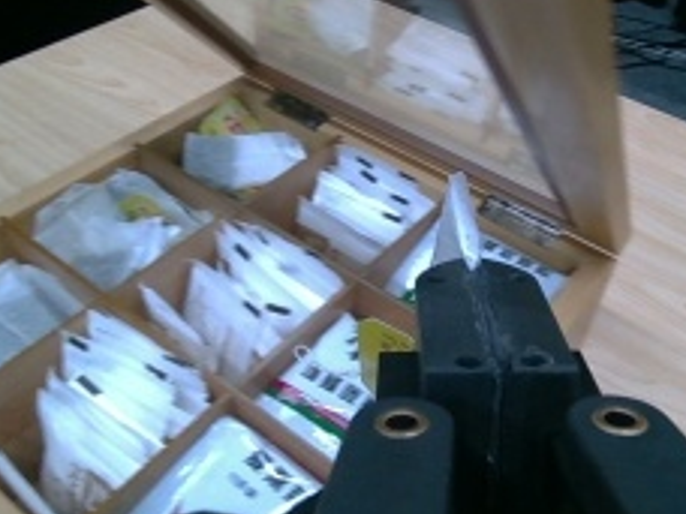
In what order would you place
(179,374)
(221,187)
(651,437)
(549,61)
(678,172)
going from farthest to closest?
(678,172), (221,187), (179,374), (549,61), (651,437)

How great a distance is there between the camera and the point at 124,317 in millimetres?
257

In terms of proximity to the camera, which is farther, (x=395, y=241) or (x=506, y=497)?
(x=395, y=241)

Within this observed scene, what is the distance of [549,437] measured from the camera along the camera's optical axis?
74 mm

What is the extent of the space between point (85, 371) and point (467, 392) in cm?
20.0

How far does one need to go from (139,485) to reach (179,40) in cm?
42.6

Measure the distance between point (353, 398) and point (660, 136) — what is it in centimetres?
35.3

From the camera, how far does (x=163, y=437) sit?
0.745 feet

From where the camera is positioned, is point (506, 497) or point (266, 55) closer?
point (506, 497)

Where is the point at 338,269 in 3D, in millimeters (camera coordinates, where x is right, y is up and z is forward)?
(-1, -5, 268)

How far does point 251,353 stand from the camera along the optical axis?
10.09 inches

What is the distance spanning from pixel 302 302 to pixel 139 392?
0.218 ft

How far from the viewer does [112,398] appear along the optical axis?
0.236 m

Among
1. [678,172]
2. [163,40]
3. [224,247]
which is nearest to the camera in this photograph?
[224,247]

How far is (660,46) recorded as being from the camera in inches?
73.84

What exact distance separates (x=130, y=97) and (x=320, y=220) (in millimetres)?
259

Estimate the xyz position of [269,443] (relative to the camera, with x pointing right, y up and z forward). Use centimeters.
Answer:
(-2.4, -6.3, 22.4)

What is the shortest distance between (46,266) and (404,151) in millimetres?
168

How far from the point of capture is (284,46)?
0.314 m

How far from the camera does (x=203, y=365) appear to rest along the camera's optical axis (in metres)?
0.244

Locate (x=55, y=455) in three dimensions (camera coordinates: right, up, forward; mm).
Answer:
(-96, -67, 231)

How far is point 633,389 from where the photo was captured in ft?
1.021
